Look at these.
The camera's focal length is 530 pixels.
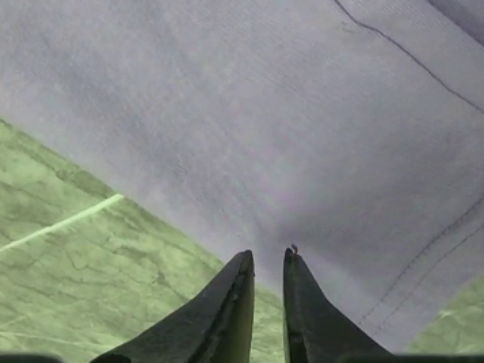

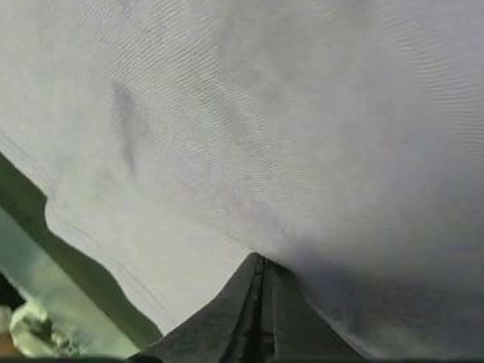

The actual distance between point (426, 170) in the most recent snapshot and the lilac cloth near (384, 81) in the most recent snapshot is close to 1.7 centimetres.
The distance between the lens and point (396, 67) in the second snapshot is 8.4 centimetres.
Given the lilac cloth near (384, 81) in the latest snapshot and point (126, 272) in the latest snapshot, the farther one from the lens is point (126, 272) in the latest snapshot.
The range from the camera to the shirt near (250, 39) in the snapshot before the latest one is 13.8 centimetres.
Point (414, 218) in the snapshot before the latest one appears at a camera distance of 16.0 centimetres.
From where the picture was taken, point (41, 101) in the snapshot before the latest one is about 16.0 centimetres away.
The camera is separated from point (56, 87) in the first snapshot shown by 15.6 centimetres.
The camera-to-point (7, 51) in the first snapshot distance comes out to 15.1 centimetres.
